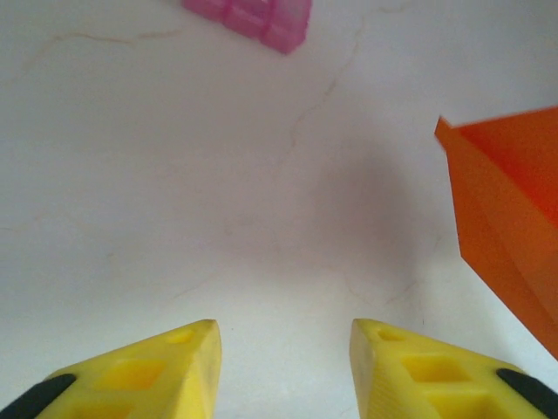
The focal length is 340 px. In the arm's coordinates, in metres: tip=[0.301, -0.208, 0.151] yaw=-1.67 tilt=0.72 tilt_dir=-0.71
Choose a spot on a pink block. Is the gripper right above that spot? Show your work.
Pink block: pixel (253, 18)
Going straight down, the gripper lands at: (188, 289)
Gap right in the image: about 0.035 m
Gap up in the image: about 0.180 m
Image right, in the arm's axes = (cos(yaw), sin(yaw)) = (cos(-1.67), sin(-1.67)) = (-0.099, -0.995)
Image up, in the arm's axes = (-sin(yaw), cos(yaw)) = (0.995, -0.099)
Move = gap right * image right + gap up * image up = 0.035 * (-0.099, -0.995) + 0.180 * (0.995, -0.099) = (0.176, -0.053) m
Goal = tip + move = (0.301, -0.208) + (0.176, -0.053) = (0.477, -0.261) m
Distance to move = sqrt(0.176^2 + (-0.053)^2) = 0.184 m
Lined up (within 0.02 m)? 0.184 >= 0.02, so no
